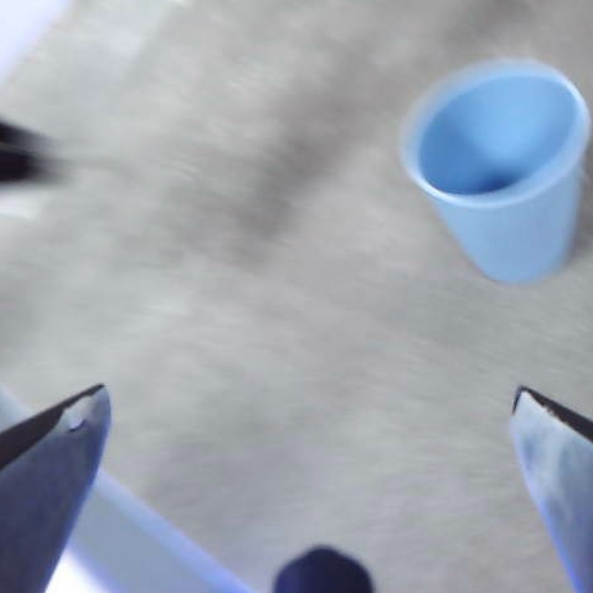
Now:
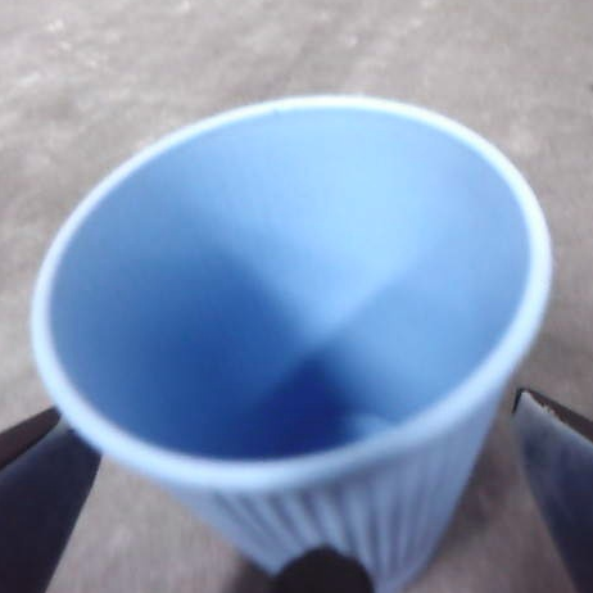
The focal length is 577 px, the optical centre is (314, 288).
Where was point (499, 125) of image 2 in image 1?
out of view
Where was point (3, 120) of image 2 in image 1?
[283, 55]
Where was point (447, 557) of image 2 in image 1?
[569, 270]
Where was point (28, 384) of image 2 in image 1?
[349, 212]
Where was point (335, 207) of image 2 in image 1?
[511, 113]
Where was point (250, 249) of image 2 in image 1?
[472, 136]
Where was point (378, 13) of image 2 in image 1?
out of view
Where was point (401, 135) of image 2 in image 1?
[538, 84]
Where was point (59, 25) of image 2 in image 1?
out of view
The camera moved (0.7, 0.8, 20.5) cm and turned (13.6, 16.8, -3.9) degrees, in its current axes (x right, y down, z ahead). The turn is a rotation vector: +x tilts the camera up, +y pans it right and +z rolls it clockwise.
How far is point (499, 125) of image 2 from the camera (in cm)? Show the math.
Same point in image 1: out of view, so can't triangulate
Depth ≈ 28.4 cm
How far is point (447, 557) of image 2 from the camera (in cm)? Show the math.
Same point in image 1: (569, 270)
Lens distortion: small
Corrected for the turn = (569, 270) rotated by (-13.6, -16.8, 3.9) degrees = (384, 416)
Shift in y = 416 − 557 = -141 px
Pixels from centre = 416 − 288 = 128 px
Depth = (focal length × move down − pixels from centre × move ahead) ÷ shift = (577 × 0.8 − 128 × 20.5) ÷ (-141) = (461.6 − 2624) ÷ (-141) = -2162.4 ÷ (-141) = 15.3 cm
